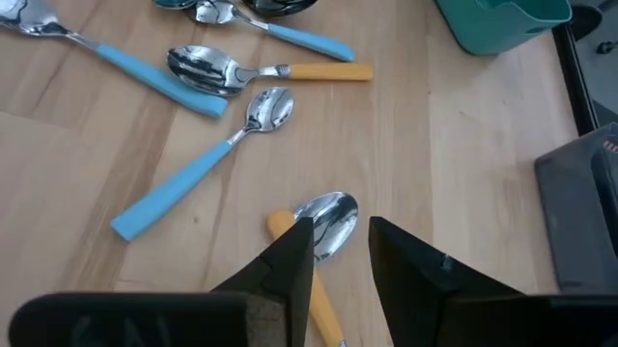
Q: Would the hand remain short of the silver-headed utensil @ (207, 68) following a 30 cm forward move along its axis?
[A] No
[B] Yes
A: [A] No
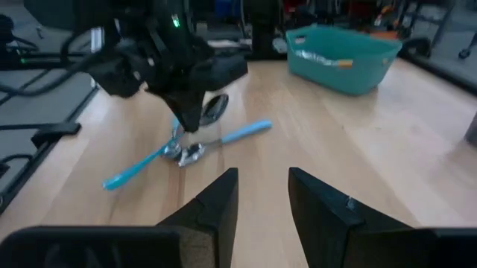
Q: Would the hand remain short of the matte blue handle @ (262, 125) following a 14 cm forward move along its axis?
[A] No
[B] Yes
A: [B] Yes
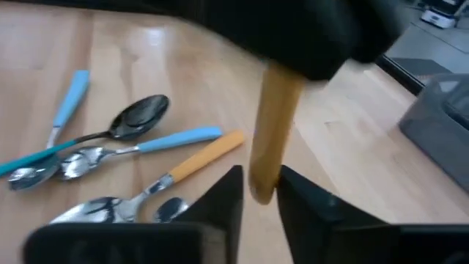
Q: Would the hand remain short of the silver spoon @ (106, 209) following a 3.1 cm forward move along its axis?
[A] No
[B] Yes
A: [B] Yes
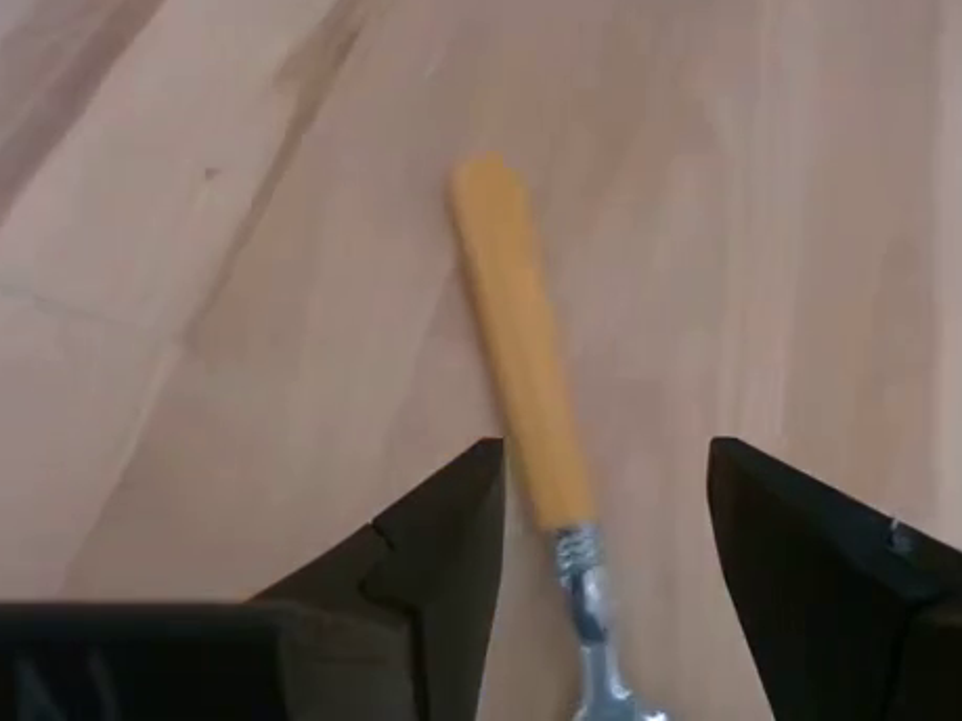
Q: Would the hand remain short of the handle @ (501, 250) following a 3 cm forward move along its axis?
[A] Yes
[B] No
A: [A] Yes
